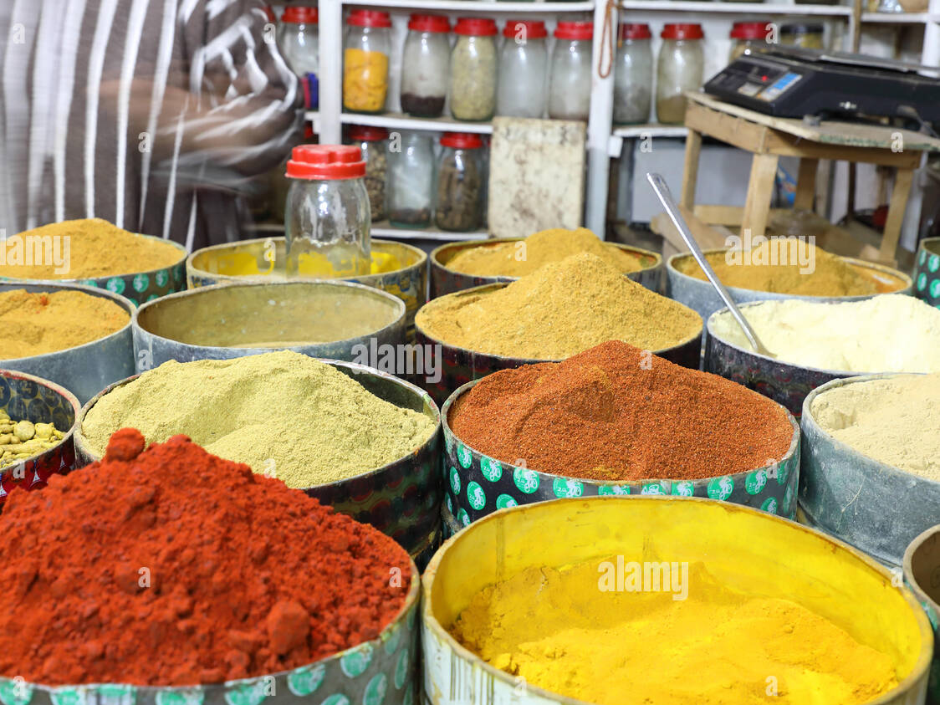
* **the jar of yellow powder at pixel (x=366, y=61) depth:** 3.00 m
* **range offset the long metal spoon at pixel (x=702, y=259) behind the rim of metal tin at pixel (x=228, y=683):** 0.71 m
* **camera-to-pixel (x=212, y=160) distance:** 2.56 m
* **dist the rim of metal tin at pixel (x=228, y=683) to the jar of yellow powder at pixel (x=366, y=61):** 2.14 m
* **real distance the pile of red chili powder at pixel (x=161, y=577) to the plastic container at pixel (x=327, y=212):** 0.86 m
